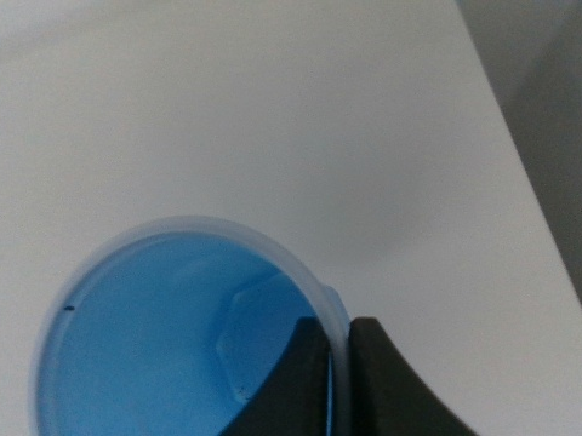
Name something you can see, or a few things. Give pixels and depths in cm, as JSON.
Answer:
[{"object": "cup", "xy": [163, 339], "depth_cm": 15.5}]

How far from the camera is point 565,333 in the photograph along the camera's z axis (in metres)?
0.210

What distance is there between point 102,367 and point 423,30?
185 mm

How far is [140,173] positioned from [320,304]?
0.105 m

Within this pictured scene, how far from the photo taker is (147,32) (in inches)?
9.83

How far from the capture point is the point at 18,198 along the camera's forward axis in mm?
244

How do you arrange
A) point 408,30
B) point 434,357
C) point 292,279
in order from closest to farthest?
point 292,279, point 434,357, point 408,30

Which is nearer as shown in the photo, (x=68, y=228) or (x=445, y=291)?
(x=445, y=291)

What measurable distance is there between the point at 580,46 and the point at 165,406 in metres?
0.395

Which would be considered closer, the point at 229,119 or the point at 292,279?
the point at 292,279

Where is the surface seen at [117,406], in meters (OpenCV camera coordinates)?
(-0.045, 0.048, 0.141)

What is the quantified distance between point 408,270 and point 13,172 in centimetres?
17.7

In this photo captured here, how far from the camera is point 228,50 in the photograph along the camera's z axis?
244 millimetres

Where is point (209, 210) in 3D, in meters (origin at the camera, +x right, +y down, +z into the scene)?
(-0.035, -0.003, 0.234)

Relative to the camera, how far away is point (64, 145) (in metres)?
0.246

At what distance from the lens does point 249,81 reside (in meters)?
0.241

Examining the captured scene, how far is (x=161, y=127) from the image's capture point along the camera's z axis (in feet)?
0.795

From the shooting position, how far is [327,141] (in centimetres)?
23.3
